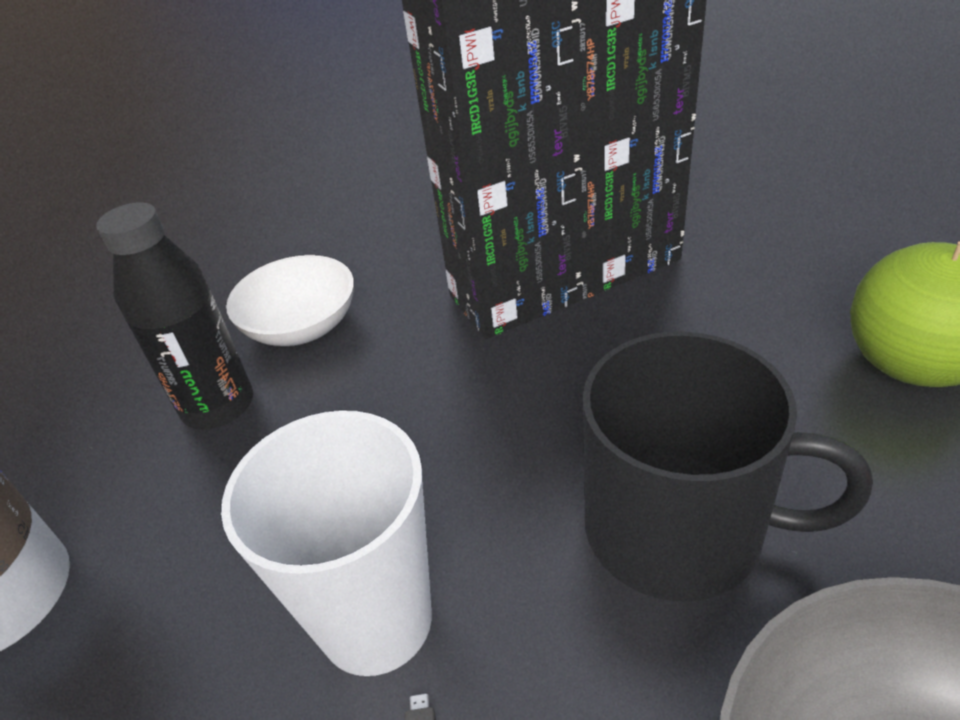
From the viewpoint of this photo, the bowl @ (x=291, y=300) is 54.6 cm away.
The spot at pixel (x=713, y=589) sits 34.3 cm from the camera.
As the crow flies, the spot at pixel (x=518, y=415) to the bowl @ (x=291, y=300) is 20.5 cm.
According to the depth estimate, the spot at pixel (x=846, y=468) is 31.0 cm from the camera.
